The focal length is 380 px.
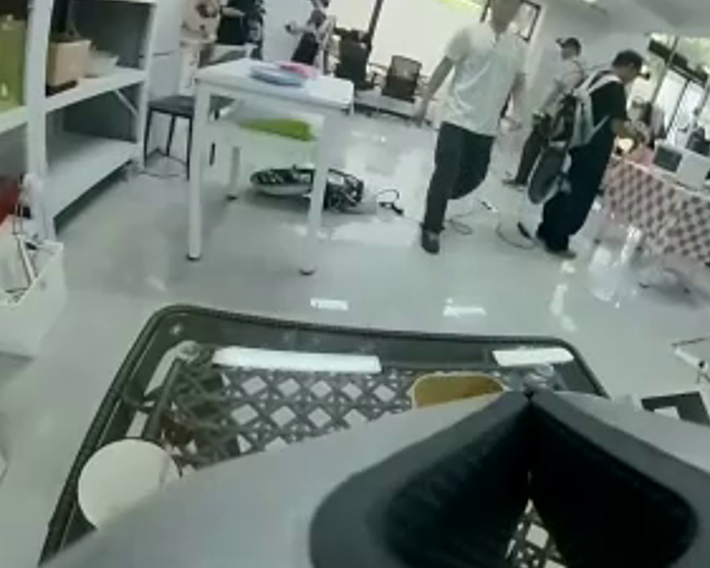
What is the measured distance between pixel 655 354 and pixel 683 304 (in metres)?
0.844

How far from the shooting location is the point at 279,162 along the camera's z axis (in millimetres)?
2882

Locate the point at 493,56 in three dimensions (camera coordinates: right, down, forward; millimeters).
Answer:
(660, -1214, 1710)

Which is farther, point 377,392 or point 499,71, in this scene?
point 499,71

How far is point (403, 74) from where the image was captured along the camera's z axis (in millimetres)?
5154

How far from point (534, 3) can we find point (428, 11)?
5.221ft

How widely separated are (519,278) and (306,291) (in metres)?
1.175

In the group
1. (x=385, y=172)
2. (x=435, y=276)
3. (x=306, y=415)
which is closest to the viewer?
(x=306, y=415)

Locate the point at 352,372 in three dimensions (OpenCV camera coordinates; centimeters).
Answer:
(-0.6, 11.3, 51.9)

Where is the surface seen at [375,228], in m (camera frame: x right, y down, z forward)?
(0.113, -0.334, 2.371)

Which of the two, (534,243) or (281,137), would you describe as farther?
(534,243)

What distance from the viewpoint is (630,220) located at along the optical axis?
2275mm

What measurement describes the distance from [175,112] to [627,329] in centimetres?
287.1

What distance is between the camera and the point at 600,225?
9.990ft

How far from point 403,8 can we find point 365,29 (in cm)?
63.8

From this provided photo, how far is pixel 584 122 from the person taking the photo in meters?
1.981

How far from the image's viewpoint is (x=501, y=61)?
1722mm

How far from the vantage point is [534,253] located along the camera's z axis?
93.43 inches

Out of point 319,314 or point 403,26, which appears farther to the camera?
point 403,26

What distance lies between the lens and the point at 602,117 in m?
1.910

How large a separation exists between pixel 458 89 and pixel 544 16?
3968mm

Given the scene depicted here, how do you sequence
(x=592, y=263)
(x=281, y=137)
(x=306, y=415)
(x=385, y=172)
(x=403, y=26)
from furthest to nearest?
(x=403, y=26), (x=385, y=172), (x=592, y=263), (x=281, y=137), (x=306, y=415)

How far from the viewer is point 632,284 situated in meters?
2.159
